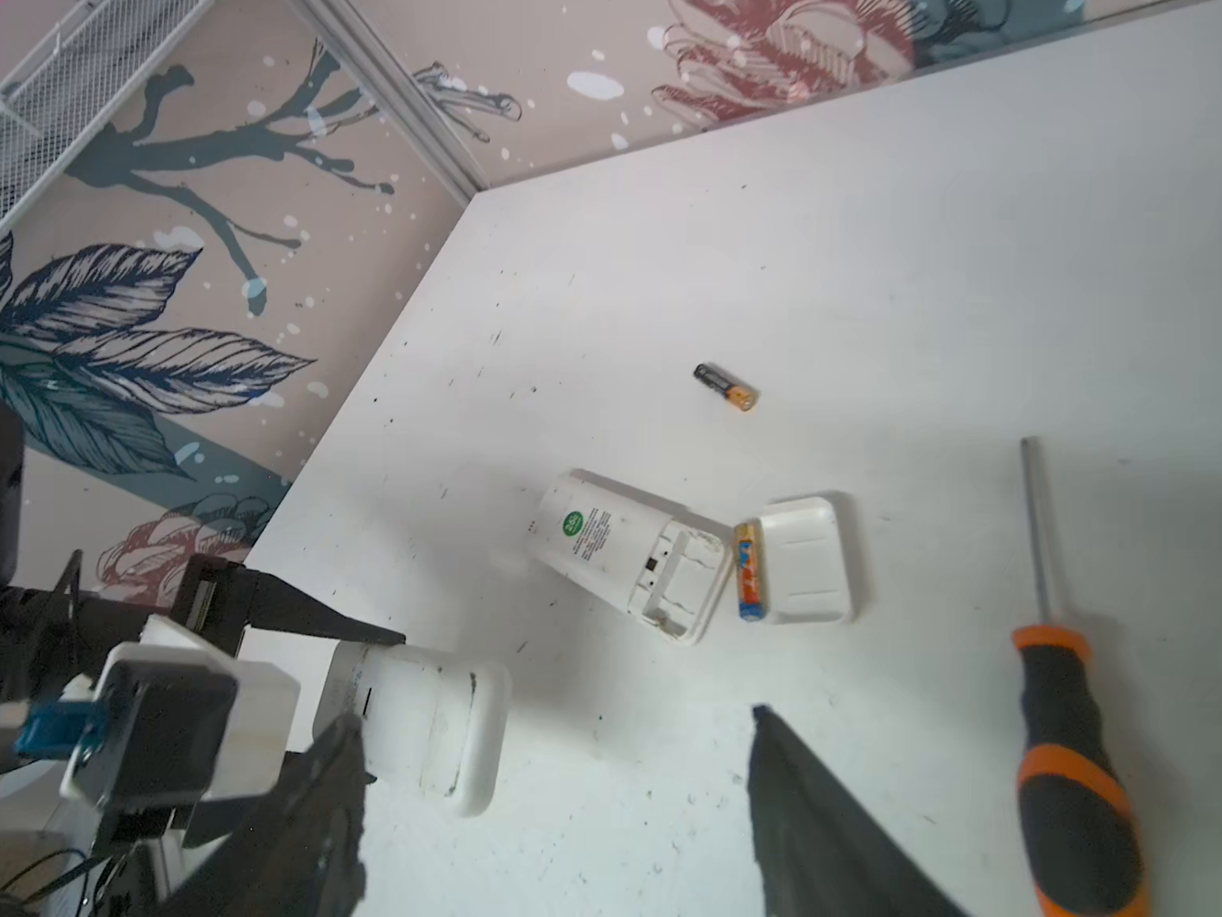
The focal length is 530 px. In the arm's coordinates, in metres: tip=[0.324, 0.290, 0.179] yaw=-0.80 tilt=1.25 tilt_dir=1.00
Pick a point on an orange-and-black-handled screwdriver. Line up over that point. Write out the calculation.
Orange-and-black-handled screwdriver: pixel (1066, 758)
Where the gripper would land: (802, 834)
Gap right in the picture ≈ 0.085 m
Gap up in the picture ≈ 0.010 m
Picture right, in the arm's axes = (cos(yaw), sin(yaw)) = (cos(-0.80), sin(-0.80)) = (0.697, -0.717)
Picture up, in the arm's axes = (-sin(yaw), cos(yaw)) = (0.717, 0.697)
Move = gap right · picture right + gap up · picture up = 0.085 · (0.697, -0.717) + 0.010 · (0.717, 0.697) = (0.066, -0.054) m
New position = tip + move = (0.324, 0.290) + (0.066, -0.054) = (0.390, 0.236) m
Distance to move = √(0.066² + (-0.054)²) = 0.085 m
Lined up before moving (within 0.02 m)? 0.085 ≥ 0.02, so no
